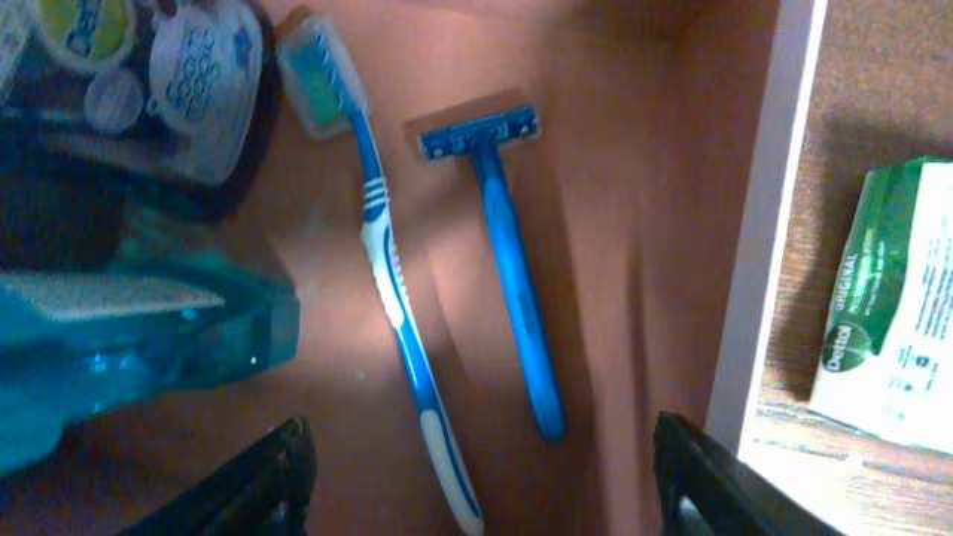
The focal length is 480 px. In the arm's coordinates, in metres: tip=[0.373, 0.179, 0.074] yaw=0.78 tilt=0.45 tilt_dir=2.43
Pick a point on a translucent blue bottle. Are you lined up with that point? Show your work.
Translucent blue bottle: at (136, 352)
Going straight down, the gripper lands at: (481, 365)
Error right in the image ≈ -0.071 m
Error up in the image ≈ 0.017 m
Image right, in the arm's axes = (cos(yaw), sin(yaw)) = (cos(0.78), sin(0.78)) = (0.711, 0.703)
Image up, in the arm's axes = (-sin(yaw), cos(yaw)) = (-0.703, 0.711)
Move = error right · image right + error up · image up = -0.071 · (0.711, 0.703) + 0.017 · (-0.703, 0.711) = (-0.062, -0.038) m
Target = tip + move = (0.373, 0.179) + (-0.062, -0.038) = (0.311, 0.141) m
Distance to move = √((-0.062)² + (-0.038)²) = 0.073 m
Lined up (within 0.02 m)? 0.073 ≥ 0.02, so no
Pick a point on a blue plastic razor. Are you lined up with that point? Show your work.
Blue plastic razor: at (510, 292)
Going straight down, the gripper lands at: (481, 365)
Error right in the image ≈ 0.010 m
Error up in the image ≈ 0.028 m
Image right, in the arm's axes = (cos(yaw), sin(yaw)) = (cos(0.78), sin(0.78)) = (0.711, 0.703)
Image up, in the arm's axes = (-sin(yaw), cos(yaw)) = (-0.703, 0.711)
Move = error right · image right + error up · image up = 0.010 · (0.711, 0.703) + 0.028 · (-0.703, 0.711) = (-0.013, 0.027) m
Target = tip + move = (0.373, 0.179) + (-0.013, 0.027) = (0.360, 0.206) m
Distance to move = √((-0.013)² + 0.027²) = 0.030 m
Lined up (within 0.02 m)? 0.030 ≥ 0.02, so no
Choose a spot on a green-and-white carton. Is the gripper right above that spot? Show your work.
Green-and-white carton: at (894, 320)
Going straight down, the gripper lands at: (481, 365)
Error right in the image ≈ 0.129 m
Error up in the image ≈ 0.020 m
Image right, in the arm's axes = (cos(yaw), sin(yaw)) = (cos(0.78), sin(0.78)) = (0.711, 0.703)
Image up, in the arm's axes = (-sin(yaw), cos(yaw)) = (-0.703, 0.711)
Move = error right · image right + error up · image up = 0.129 · (0.711, 0.703) + 0.020 · (-0.703, 0.711) = (0.078, 0.105) m
Target = tip + move = (0.373, 0.179) + (0.078, 0.105) = (0.451, 0.284) m
Distance to move = √(0.078² + 0.105²) = 0.131 m
Lined up (within 0.02 m)? 0.131 ≥ 0.02, so no
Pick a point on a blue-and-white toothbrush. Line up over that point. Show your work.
Blue-and-white toothbrush: at (390, 292)
Going straight down, the gripper lands at: (481, 365)
Error right in the image ≈ -0.032 m
Error up in the image ≈ 0.027 m
Image right, in the arm's axes = (cos(yaw), sin(yaw)) = (cos(0.78), sin(0.78)) = (0.711, 0.703)
Image up, in the arm's axes = (-sin(yaw), cos(yaw)) = (-0.703, 0.711)
Move = error right · image right + error up · image up = -0.032 · (0.711, 0.703) + 0.027 · (-0.703, 0.711) = (-0.042, -0.003) m
Target = tip + move = (0.373, 0.179) + (-0.042, -0.003) = (0.331, 0.176) m
Distance to move = √((-0.042)² + (-0.003)²) = 0.042 m
Lined up to begin with (within 0.02 m)? 0.042 ≥ 0.02, so no
